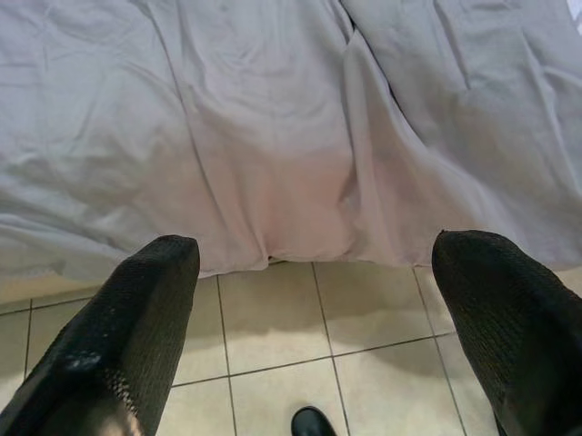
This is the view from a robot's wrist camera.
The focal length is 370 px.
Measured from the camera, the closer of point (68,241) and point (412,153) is point (412,153).
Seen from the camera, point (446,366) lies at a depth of 26 inches.
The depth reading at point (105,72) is 12 inches.
